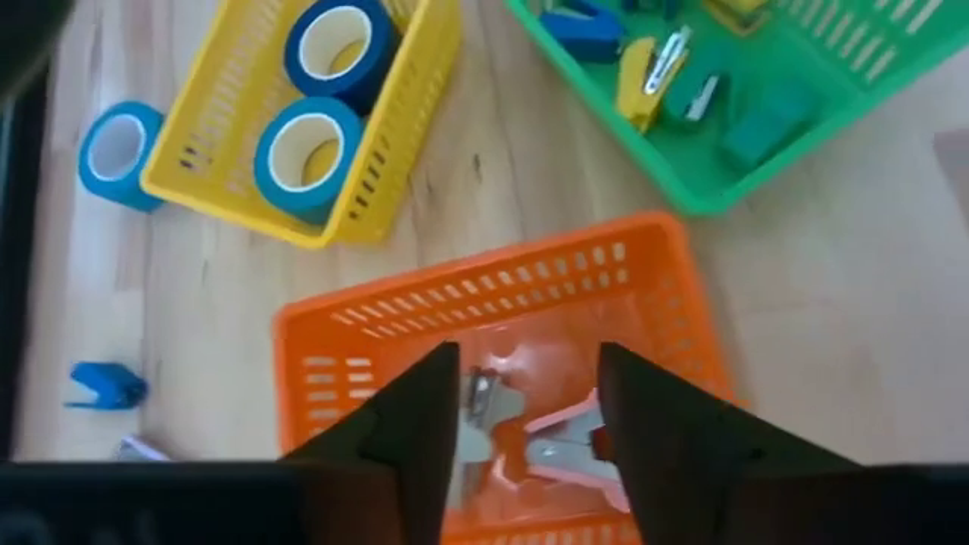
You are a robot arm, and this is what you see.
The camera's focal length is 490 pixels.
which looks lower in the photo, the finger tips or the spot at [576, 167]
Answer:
In the photo, the finger tips appear lower than the spot at [576, 167].
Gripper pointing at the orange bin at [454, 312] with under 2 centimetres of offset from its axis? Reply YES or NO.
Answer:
NO
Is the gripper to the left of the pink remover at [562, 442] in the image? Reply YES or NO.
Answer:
YES
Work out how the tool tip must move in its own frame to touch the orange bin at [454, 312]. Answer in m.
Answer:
It's 0.024 metres to the left, 0.029 metres down and 0.094 metres forward in the gripper's frame.
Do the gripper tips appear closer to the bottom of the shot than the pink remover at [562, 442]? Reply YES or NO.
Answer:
NO.
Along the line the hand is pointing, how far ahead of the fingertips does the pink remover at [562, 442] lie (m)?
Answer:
About 0.059 metres, forward only.
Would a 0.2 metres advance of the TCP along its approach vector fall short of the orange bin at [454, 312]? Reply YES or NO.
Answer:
NO
